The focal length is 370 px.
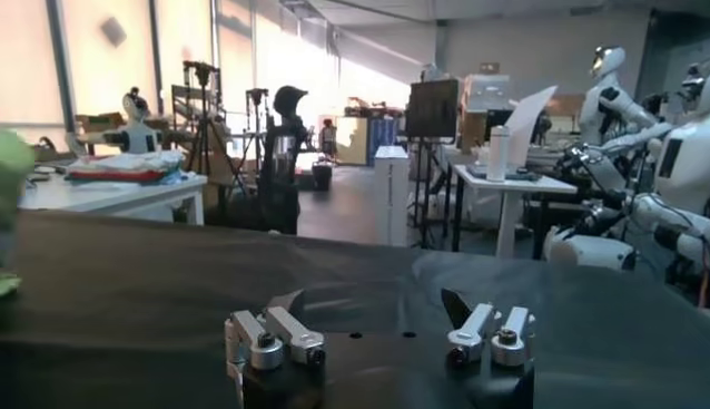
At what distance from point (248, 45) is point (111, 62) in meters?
2.47

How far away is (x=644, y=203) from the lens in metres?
1.29

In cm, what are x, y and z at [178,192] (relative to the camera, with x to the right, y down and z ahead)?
(-58.7, -4.1, 121.7)

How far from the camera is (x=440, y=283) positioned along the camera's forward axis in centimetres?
49.2

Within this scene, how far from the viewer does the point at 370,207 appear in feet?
14.06

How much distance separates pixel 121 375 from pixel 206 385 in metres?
0.07

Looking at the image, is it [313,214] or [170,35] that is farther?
[170,35]

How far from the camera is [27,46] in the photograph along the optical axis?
3295 mm

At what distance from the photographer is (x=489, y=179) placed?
1.35 m

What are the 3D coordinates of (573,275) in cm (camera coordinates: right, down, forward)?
(32.2, 10.5, 53.1)

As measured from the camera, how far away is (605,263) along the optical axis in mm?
2368

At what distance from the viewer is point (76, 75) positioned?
370.1 cm

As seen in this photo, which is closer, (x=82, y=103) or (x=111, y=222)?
(x=111, y=222)

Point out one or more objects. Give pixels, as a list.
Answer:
- shirt (8, 168)

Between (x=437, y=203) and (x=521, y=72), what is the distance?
155.66 inches

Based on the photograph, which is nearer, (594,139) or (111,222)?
(111,222)

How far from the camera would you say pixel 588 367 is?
32.9 cm

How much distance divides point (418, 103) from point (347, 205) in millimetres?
2275
